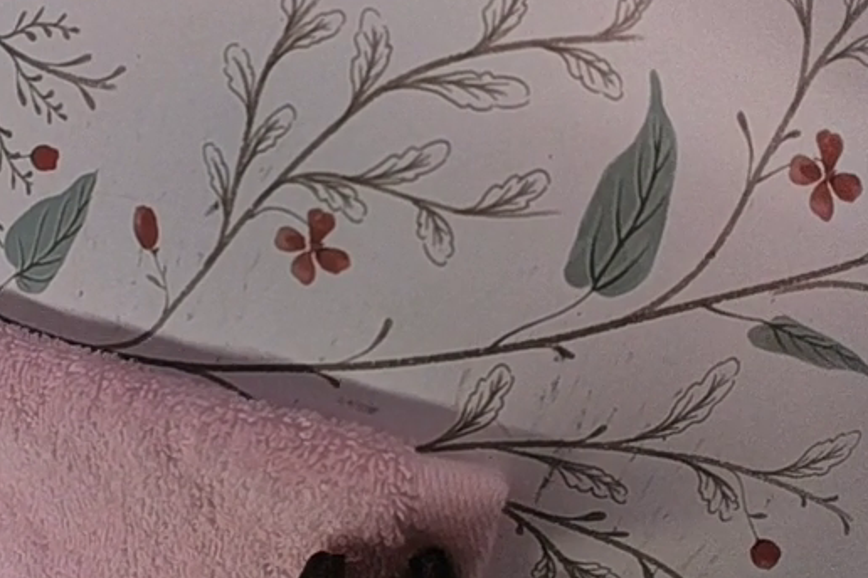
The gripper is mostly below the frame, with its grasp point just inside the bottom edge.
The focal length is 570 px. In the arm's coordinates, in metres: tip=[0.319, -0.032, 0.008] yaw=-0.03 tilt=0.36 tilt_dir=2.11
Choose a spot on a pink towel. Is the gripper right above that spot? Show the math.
Pink towel: at (73, 518)
Where the gripper would land: (381, 559)
Offset right in the image ≈ -0.071 m
Offset up in the image ≈ -0.003 m
Image right, in the arm's axes = (cos(yaw), sin(yaw)) = (cos(-0.03), sin(-0.03)) = (1.000, -0.030)
Image up, in the arm's axes = (-sin(yaw), cos(yaw)) = (0.030, 1.000)
Move = offset right × image right + offset up × image up = -0.071 × (1.000, -0.030) + (-0.003) × (0.030, 1.000) = (-0.071, -0.001) m
Target = tip + move = (0.319, -0.032) + (-0.071, -0.001) = (0.248, -0.033) m
Length of the move = √((-0.071)² + (-0.001)²) = 0.071 m
Lined up (within 0.02 m)? 0.071 ≥ 0.02, so no
